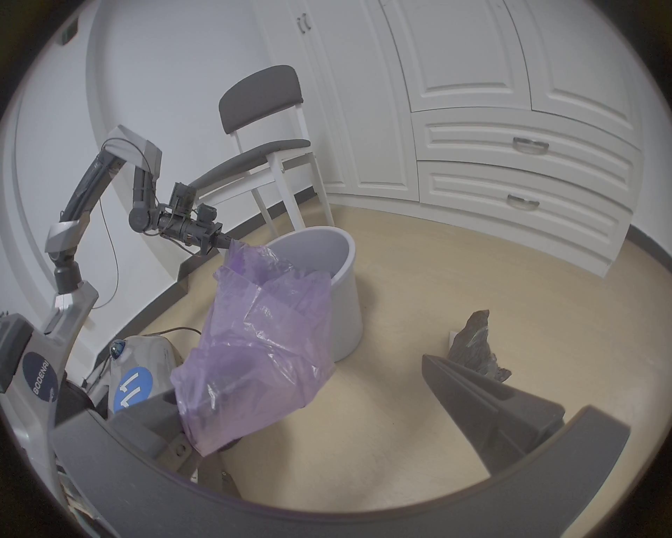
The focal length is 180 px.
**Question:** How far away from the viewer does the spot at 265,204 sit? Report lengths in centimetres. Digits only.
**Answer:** 126.5

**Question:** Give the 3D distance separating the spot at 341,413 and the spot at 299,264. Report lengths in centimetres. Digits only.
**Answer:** 34.1

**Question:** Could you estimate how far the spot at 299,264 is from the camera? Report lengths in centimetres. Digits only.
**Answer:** 43.8

